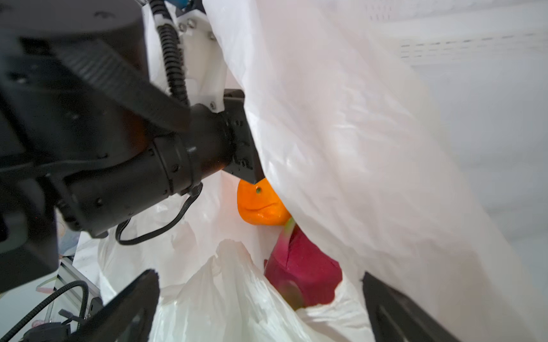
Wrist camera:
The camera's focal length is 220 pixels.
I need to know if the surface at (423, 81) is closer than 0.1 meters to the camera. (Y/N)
N
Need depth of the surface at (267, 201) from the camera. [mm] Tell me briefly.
From where the picture was taken, the surface at (267, 201) is about 251 millimeters away.
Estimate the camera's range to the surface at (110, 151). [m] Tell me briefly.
Seen from the camera, the surface at (110, 151) lies at a depth of 0.094 meters.
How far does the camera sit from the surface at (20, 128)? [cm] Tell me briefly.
The estimated depth of the surface at (20, 128) from the camera is 7.6 centimeters.
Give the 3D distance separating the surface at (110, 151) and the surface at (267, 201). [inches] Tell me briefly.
distance from the surface at (110, 151) to the surface at (267, 201) is roughly 6.9 inches
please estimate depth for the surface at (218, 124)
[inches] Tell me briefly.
Measured from the camera, the surface at (218, 124) is 6.3 inches away.
